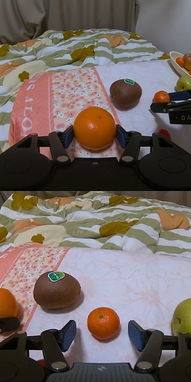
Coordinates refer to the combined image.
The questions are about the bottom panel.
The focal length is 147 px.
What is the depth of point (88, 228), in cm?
65.9
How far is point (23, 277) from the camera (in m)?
0.238
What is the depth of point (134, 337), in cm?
11.5
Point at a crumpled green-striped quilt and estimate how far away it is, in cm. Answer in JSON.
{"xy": [99, 219], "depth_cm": 70.3}
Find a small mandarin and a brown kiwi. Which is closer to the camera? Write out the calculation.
Small mandarin: pixel (103, 322), depth ≈ 14.9 cm
Brown kiwi: pixel (56, 293), depth ≈ 17.1 cm
Compare the depths: 14.9 < 17.1
Closer: small mandarin
